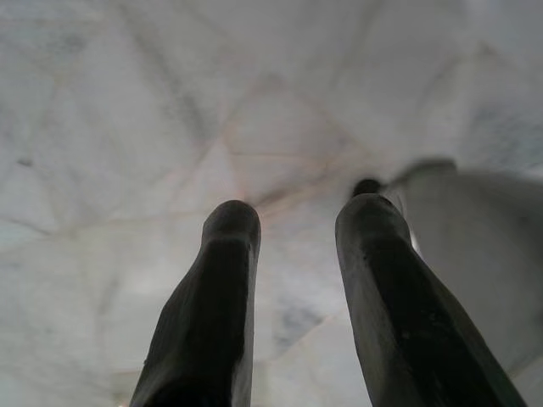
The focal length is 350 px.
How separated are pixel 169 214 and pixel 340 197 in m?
0.30

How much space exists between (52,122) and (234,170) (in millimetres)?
356

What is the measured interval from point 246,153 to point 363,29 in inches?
11.03

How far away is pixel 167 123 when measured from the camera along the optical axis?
604 mm

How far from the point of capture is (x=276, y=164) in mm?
593

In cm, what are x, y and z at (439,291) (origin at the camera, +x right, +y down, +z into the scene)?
(3.2, 1.7, 6.6)

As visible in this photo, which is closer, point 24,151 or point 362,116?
point 362,116

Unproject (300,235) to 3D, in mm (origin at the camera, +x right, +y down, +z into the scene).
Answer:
(45, 56, 599)

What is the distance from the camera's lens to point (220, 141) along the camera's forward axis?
23.43 inches

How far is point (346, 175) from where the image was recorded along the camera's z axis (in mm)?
580

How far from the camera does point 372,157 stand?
0.57m

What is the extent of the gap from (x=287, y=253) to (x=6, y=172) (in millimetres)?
561

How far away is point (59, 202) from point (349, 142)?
0.55 meters

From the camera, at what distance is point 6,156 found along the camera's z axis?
65.7 centimetres

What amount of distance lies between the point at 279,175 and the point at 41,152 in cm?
45.0

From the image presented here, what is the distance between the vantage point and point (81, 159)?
634 millimetres

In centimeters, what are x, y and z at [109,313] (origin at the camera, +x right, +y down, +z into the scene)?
(-31.8, 21.4, 66.5)

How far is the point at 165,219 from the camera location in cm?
62.3

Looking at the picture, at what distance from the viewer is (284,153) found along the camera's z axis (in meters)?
0.59
